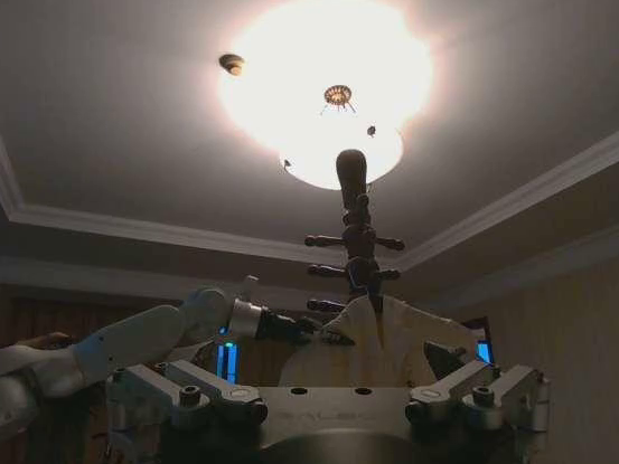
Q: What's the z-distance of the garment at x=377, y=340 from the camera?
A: roughly 88.5 cm
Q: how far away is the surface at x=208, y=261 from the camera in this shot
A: roughly 400.2 cm
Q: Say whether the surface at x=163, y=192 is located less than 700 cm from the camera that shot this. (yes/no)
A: yes
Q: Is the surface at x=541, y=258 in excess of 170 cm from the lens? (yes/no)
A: yes
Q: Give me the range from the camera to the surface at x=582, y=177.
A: roughly 284.2 cm
